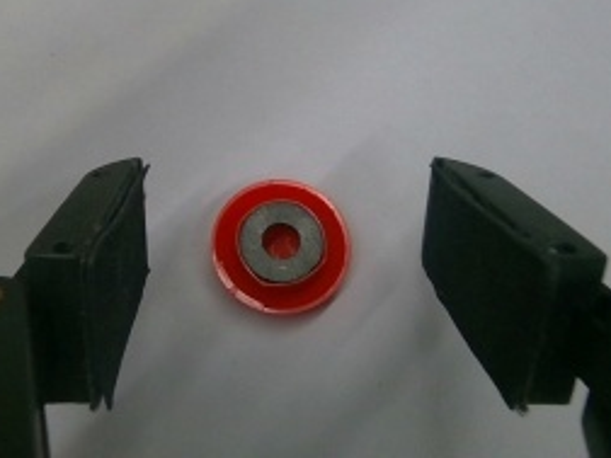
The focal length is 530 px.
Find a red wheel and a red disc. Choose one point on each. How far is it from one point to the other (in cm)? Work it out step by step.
Red wheel: pixel (282, 248), depth ≈ 11.3 cm
Red disc: pixel (292, 296), depth ≈ 10.8 cm
Offset in the image plane ≈ 0.9 cm
Depth offset = 11.3 - 10.8 = 0.5 cm
Distance = sqrt(offset in the image plane^2 + depth offset^2) = sqrt(0.9^2 + 0.5^2) = 1.0 cm
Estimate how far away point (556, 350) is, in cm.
6.6
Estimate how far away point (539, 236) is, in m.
0.069
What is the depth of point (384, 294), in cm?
11.3
